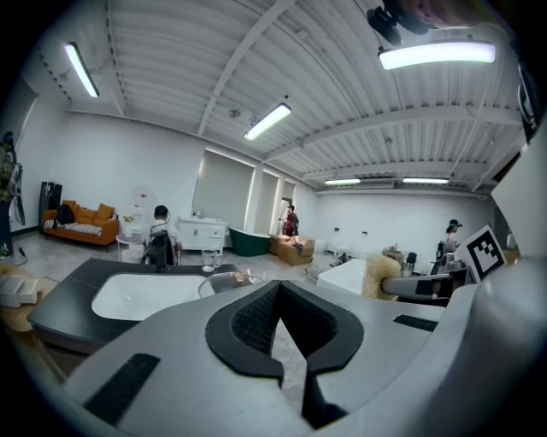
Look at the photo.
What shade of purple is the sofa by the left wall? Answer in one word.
Orange
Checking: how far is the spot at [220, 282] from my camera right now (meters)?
0.51 metres
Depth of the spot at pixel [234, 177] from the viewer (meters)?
3.47 metres
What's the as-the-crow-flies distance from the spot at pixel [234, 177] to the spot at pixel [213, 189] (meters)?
0.71 metres
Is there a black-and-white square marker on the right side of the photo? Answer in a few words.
Yes, there is.
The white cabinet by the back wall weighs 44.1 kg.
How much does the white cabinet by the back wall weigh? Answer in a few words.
44.1 kg
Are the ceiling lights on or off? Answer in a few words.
They are on.
